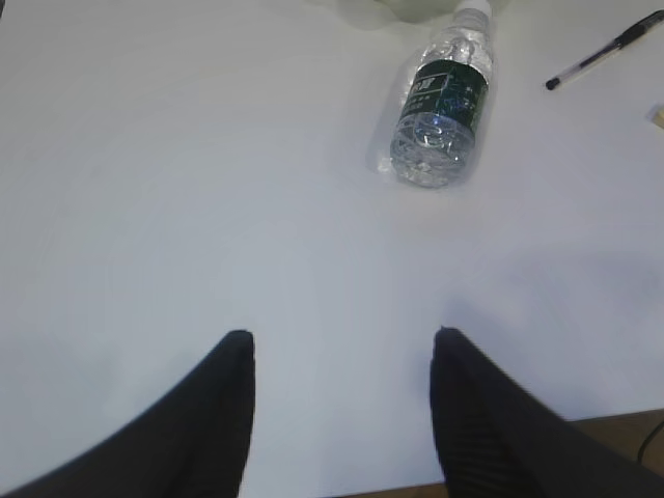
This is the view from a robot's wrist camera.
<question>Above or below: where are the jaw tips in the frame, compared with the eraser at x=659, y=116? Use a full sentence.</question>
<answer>In the frame, the jaw tips are below the eraser at x=659, y=116.</answer>
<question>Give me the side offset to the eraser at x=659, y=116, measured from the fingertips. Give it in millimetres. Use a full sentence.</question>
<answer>The side-to-side move that centers the gripper on the eraser at x=659, y=116 is 266 millimetres to the right.</answer>
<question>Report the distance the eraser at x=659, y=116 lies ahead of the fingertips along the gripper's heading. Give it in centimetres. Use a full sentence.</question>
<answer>The eraser at x=659, y=116 lies ahead of the gripper tips, along the gripper axis, by 33.3 centimetres.</answer>
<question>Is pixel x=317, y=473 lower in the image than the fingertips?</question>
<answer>Yes.</answer>
